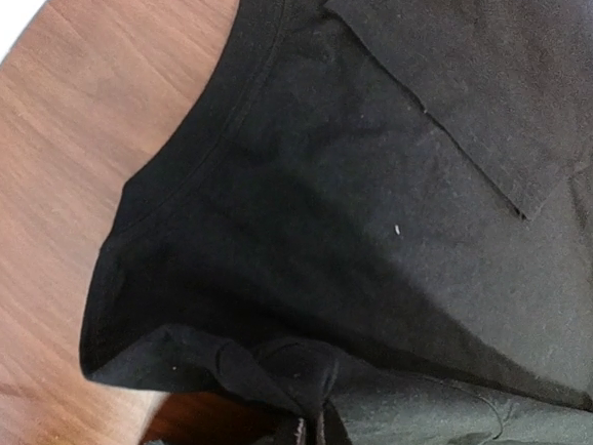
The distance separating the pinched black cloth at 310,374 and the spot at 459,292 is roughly 106 mm.
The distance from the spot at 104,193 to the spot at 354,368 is 168 mm.
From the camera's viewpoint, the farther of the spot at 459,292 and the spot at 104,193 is the spot at 459,292.
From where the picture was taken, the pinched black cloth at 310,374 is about 173 mm away.
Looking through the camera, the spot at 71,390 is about 162 mm away.
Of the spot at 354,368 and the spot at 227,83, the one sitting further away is the spot at 354,368.
